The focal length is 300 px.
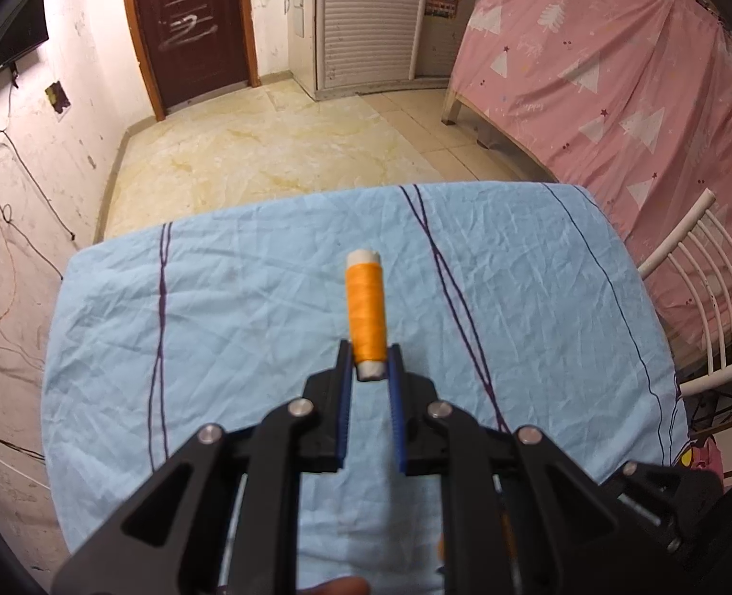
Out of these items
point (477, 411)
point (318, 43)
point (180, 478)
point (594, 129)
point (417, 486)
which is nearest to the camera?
point (180, 478)

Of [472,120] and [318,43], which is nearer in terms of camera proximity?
[318,43]

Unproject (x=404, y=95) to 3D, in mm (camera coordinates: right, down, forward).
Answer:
(285, -1486, 1802)

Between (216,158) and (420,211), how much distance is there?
1.61 metres

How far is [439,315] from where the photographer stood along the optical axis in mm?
186

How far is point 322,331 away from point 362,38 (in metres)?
2.06

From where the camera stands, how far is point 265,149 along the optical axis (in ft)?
4.62

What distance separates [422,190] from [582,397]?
209 millimetres

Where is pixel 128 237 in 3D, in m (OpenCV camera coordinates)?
(-0.211, -0.050, 0.194)

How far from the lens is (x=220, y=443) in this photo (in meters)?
0.06

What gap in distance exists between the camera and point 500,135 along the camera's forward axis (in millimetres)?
1476

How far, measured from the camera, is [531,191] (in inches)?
9.81

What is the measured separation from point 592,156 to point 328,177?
1.25 meters

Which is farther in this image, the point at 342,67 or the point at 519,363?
the point at 342,67

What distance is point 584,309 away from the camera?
0.20 meters

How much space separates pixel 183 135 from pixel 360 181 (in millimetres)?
1330

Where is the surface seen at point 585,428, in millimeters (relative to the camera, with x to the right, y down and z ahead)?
(154, 95, 150)

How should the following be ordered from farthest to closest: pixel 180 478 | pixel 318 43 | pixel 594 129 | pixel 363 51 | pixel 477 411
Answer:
pixel 363 51, pixel 318 43, pixel 594 129, pixel 477 411, pixel 180 478

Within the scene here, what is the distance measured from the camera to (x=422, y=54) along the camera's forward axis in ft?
5.39

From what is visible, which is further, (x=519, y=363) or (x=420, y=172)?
(x=420, y=172)

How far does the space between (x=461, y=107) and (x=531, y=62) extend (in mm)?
788

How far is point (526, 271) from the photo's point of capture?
207 millimetres

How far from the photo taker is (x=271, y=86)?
181.1cm
